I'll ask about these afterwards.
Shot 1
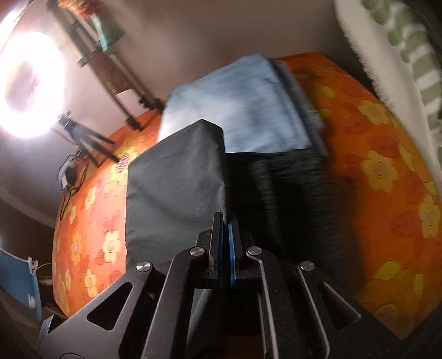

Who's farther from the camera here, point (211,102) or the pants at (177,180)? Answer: point (211,102)
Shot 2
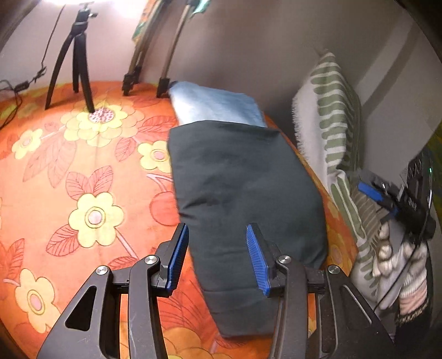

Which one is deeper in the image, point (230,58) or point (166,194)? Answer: point (230,58)
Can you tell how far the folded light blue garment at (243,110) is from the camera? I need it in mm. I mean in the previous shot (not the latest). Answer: 246
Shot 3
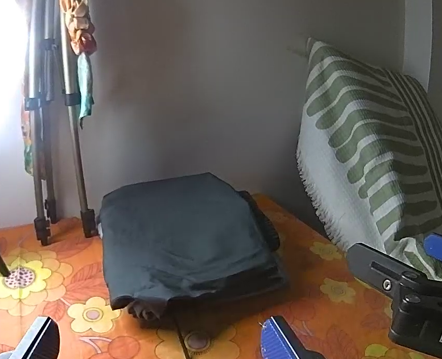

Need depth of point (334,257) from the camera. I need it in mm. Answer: 541
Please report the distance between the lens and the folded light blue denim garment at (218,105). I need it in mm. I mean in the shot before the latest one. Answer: 341
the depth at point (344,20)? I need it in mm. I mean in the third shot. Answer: 732
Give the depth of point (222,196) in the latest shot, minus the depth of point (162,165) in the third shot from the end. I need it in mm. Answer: 314
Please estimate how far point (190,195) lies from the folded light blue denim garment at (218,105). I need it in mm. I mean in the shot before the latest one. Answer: 239
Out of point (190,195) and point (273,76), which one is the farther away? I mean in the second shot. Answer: point (273,76)
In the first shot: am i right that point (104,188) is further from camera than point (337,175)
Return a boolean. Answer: True
